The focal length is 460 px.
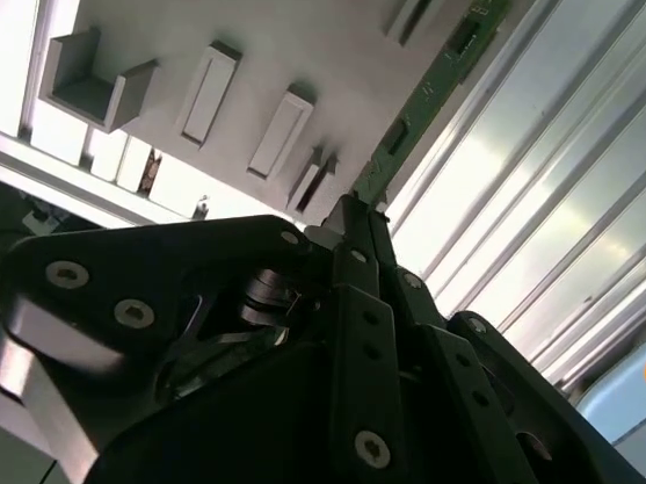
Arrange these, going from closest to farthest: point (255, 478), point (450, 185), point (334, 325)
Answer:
point (255, 478)
point (334, 325)
point (450, 185)

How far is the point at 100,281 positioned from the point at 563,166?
28.4 centimetres

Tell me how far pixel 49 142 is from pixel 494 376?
0.989 feet

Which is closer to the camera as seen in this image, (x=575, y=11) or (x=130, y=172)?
(x=575, y=11)

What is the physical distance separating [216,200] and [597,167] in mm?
244

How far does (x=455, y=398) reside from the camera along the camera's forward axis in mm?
82

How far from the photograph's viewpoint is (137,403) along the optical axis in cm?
7.3

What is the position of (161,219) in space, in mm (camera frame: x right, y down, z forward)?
(-112, -15, 320)

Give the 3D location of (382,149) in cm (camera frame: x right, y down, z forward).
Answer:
(2.2, -3.5, 17.5)

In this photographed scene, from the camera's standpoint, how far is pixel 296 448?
6.8cm

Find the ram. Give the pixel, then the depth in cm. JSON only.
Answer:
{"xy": [433, 91], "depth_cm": 16.5}

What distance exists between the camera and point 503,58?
25.5cm

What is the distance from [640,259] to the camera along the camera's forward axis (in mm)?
313

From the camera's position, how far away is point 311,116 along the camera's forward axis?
0.27 m

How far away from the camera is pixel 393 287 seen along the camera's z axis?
0.420 ft

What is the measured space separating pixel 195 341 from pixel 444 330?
2.37 inches

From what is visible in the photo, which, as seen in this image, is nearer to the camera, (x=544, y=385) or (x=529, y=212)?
(x=544, y=385)

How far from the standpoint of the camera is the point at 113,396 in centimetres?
7.2
